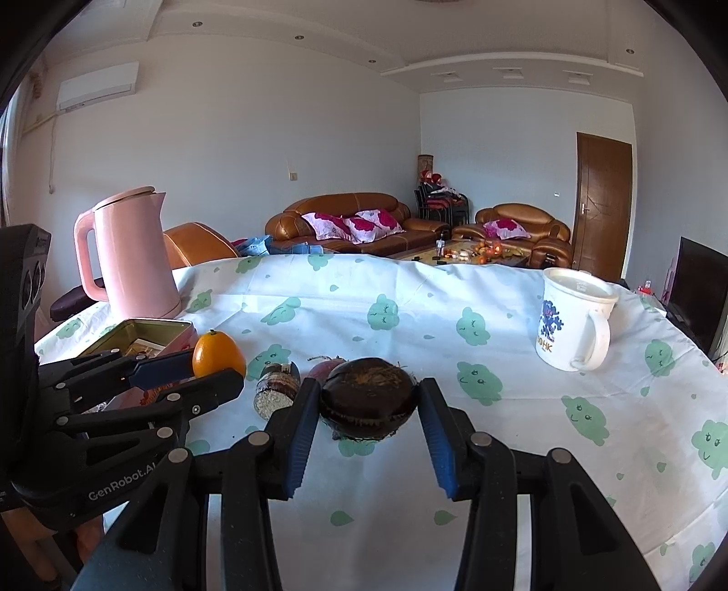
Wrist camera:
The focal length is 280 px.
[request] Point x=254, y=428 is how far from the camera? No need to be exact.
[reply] 20 cm
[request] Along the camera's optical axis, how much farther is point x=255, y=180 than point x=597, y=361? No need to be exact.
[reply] 220 cm
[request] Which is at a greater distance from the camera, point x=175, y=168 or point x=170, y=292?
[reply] Point x=175, y=168
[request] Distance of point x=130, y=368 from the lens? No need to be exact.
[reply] 12 cm
